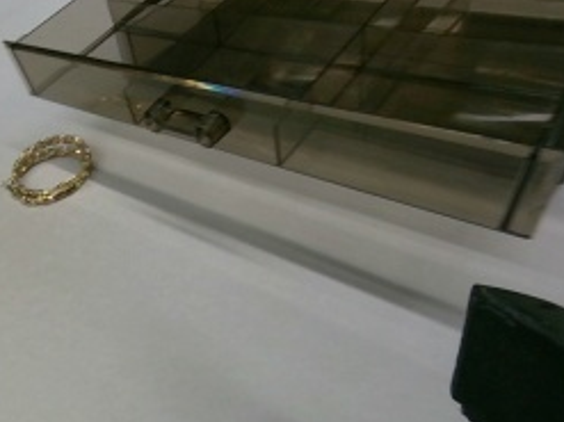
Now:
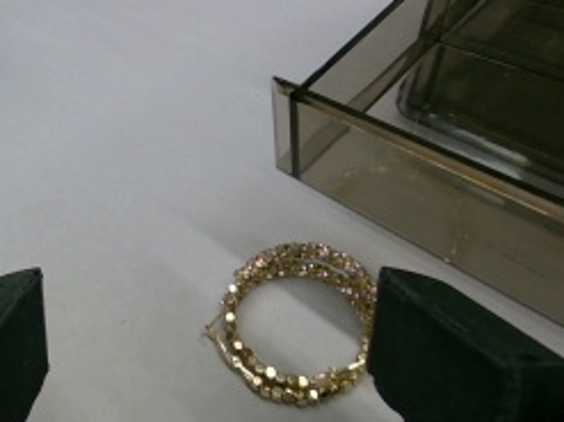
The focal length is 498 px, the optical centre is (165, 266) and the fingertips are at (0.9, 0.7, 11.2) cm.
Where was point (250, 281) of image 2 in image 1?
[29, 160]
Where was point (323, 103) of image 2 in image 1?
[30, 48]
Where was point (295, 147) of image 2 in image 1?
[27, 77]
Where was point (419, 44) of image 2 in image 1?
[109, 30]
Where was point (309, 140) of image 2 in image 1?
[33, 72]
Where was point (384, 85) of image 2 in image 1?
[91, 47]
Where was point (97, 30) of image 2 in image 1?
out of view
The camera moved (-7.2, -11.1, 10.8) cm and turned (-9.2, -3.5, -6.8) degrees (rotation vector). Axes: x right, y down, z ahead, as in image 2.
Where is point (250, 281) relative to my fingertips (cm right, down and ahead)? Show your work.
Same point in image 1: (29, 160)
Lens distortion: small
With the camera's turn undone = (29, 160) rotated by (9.2, 3.5, 6.8) degrees = (74, 61)
Parallax in y = 61 - 281 = -220 px
Pixels from centre = 61 - 266 = -205 px
Depth = (focal length × move down - pixels from centre × move ahead) / parallax = (498 × (-11.1) - (-205) × 10.8) / (-220) = (-5527.8 - (-2214)) / (-220) = -3313.8 / (-220) = 15.1 cm
Right of the camera = (x - centre x) × depth / focal length = (250 - 165) × 15.1 / 498 = 2.6 cm
Down from the camera = (y - centre y) × depth / focal length = (281 - 266) × 15.1 / 498 = 0.5 cm
From the fingertips = (right, down, depth) - fingertips = (2.6, 0.5, 15.1) - (0.9, 0.7, 11.2) = (1.7, -0.2, 3.9) cm
Between the fingers? no
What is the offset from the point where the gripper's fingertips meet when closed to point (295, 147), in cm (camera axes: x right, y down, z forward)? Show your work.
Same point in image 1: (27, 77)
Lens distortion: small
With the camera's turn undone = (27, 77) rotated by (9.2, 3.5, 6.8) degrees = (79, -32)
Parallax in x = 79 - 295 = -216 px
Pixels from centre = 79 - 165 = -86 px
Depth = (focal length × move right - pixels from centre × move ahead) / parallax = (498 × (-7.2) - (-86) × 10.8) / (-216) = (-3585.6 - (-928.8)) / (-216) = -2656.8 / (-216) = 12.3 cm
Right of the camera = (x - centre x) × depth / focal length = (295 - 165) × 12.3 / 498 = 3.2 cm
Down from the camera = (y - centre y) × depth / focal length = (147 - 266) × 12.3 / 498 = -2.9 cm
From the fingertips = (right, down, depth) - fingertips = (3.2, -2.9, 12.3) - (0.9, 0.7, 11.2) = (2.3, -3.6, 1.1) cm
Between the fingers? no
